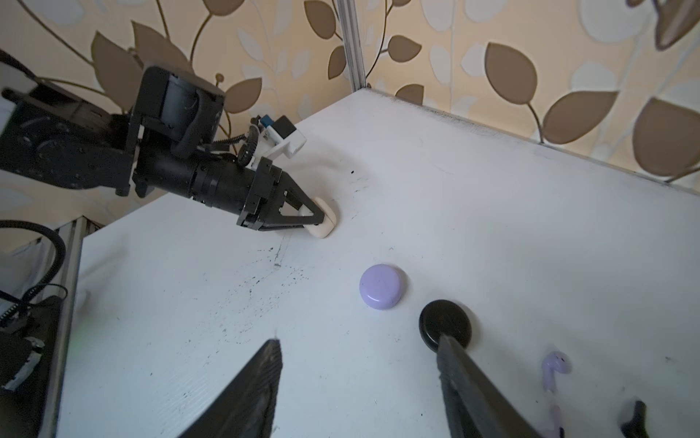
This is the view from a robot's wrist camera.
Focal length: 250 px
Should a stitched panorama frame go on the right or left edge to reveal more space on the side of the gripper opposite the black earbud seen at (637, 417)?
left
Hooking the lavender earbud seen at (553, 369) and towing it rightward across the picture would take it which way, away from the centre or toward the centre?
away from the centre
